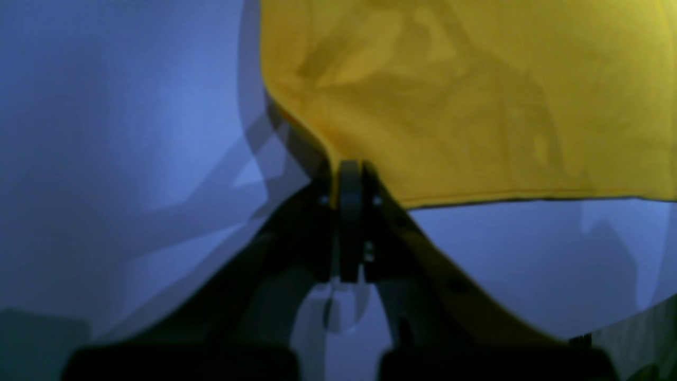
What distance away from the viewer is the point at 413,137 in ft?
0.480

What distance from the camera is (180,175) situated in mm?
113

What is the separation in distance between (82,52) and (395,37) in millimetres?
127

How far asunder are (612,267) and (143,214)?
26.2cm

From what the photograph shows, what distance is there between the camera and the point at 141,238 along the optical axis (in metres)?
0.109

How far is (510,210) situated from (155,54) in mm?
184

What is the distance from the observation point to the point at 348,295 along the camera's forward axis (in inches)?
5.39

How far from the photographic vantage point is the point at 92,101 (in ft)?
0.335

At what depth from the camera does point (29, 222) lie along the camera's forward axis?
9.6 cm

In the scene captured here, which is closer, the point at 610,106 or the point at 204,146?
the point at 204,146

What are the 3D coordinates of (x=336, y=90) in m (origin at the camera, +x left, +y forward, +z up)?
(0.004, 0.134, 0.048)

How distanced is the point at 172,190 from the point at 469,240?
143 mm

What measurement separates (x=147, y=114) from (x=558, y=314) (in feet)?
0.765

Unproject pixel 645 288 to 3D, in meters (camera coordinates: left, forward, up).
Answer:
(-0.203, 0.189, -0.064)

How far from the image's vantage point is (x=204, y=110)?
11.5 centimetres

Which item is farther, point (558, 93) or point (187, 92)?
point (558, 93)

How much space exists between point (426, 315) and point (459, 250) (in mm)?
97

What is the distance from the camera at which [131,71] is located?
106 millimetres

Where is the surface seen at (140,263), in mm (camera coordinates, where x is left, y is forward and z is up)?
(78, 109, -27)

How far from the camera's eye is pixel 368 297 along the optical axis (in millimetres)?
140

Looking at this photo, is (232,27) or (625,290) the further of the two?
(625,290)
